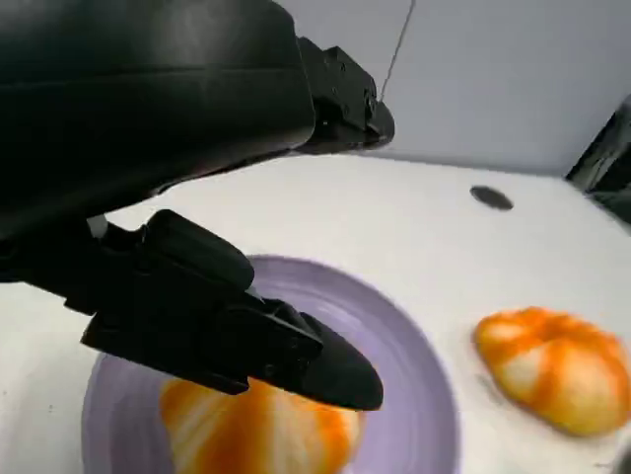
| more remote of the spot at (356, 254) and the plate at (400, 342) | The spot at (356, 254). |
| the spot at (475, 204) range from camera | 45 cm. |
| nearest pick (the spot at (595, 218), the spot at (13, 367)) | The spot at (13, 367). |
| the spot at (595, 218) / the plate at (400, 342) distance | 40 cm. |
